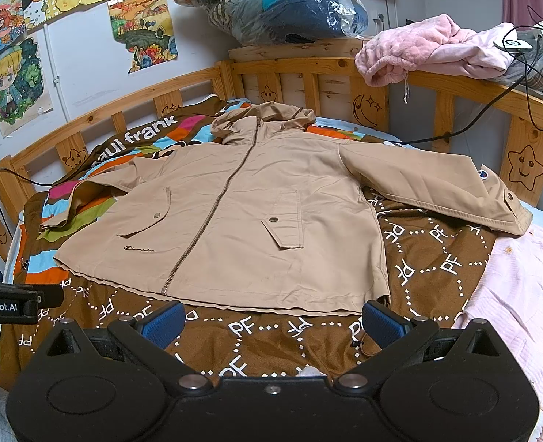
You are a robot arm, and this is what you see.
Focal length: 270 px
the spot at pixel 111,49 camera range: 30 inches
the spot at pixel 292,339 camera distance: 10 inches
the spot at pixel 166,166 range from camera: 26 inches
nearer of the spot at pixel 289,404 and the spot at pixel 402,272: the spot at pixel 289,404
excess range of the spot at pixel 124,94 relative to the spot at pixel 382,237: 22 inches
